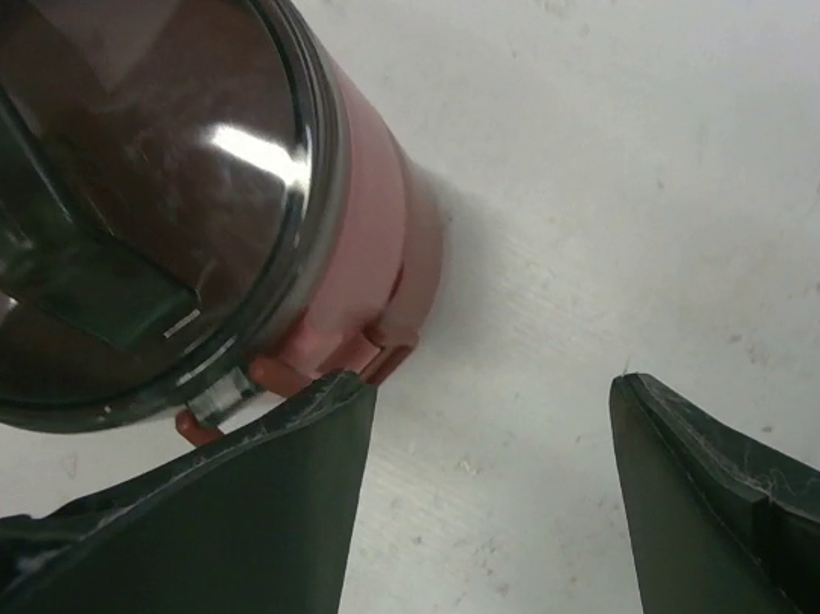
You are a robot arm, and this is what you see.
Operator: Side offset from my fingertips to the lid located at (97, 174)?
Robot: left 98mm
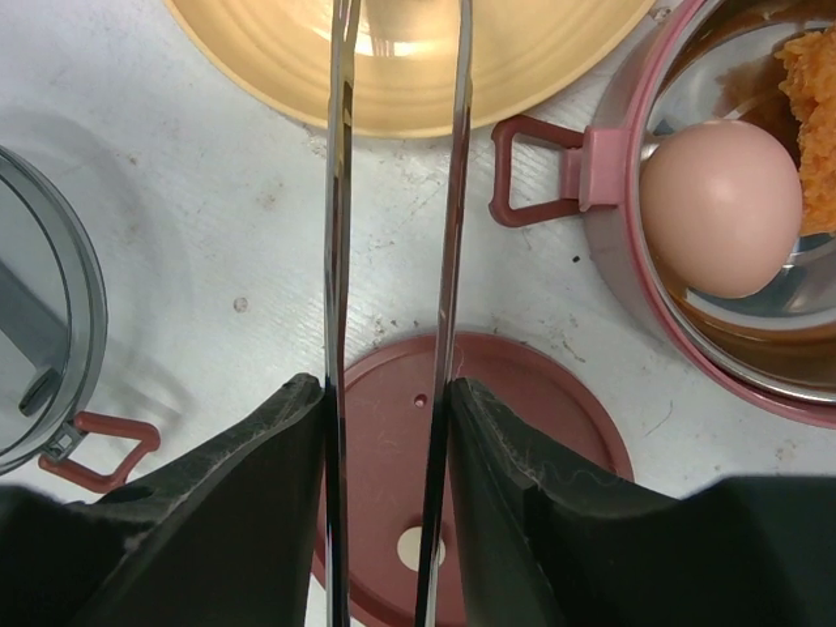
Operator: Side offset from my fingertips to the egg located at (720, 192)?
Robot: right 102mm
